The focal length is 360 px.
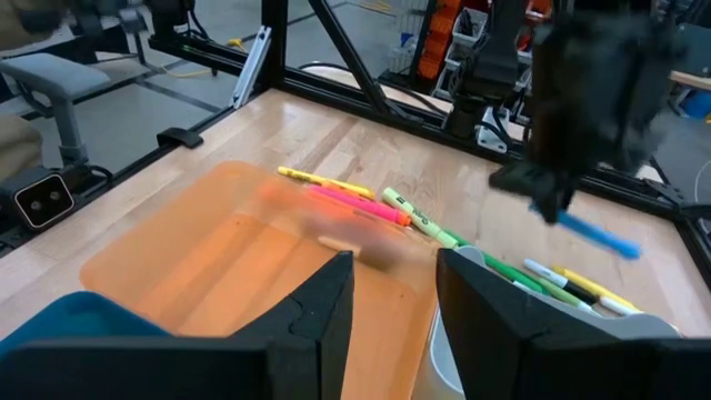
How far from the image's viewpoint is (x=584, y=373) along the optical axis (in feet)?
0.149

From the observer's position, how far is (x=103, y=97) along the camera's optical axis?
6.791 ft

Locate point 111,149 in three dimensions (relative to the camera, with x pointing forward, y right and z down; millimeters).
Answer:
(1720, -1183, -256)

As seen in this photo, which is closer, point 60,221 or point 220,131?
point 60,221

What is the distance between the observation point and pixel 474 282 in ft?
0.264

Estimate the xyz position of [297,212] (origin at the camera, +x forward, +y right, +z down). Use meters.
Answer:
(0.420, -0.070, 0.012)

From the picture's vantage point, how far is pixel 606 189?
576 millimetres

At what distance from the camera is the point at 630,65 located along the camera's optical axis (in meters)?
0.261

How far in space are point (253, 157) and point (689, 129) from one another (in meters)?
4.126

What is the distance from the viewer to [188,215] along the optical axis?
40.6 centimetres

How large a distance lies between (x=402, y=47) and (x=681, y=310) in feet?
8.909

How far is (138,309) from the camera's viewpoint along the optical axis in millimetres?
312

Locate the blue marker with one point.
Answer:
(600,237)

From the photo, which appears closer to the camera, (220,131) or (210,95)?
(220,131)

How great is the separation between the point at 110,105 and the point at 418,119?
6.813ft

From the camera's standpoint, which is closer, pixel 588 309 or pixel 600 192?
pixel 588 309

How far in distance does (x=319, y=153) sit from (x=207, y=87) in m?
2.170

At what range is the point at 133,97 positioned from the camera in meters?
2.118
